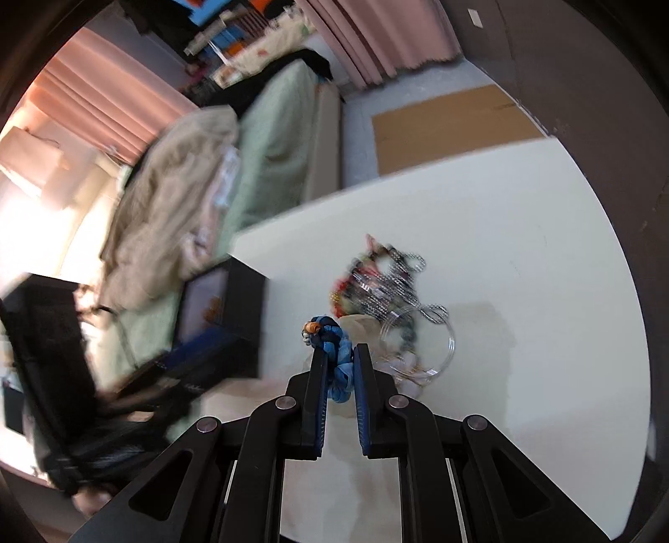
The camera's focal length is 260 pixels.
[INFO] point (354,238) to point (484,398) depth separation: 109 mm
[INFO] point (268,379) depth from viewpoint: 235 mm
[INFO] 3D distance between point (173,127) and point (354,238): 724 mm
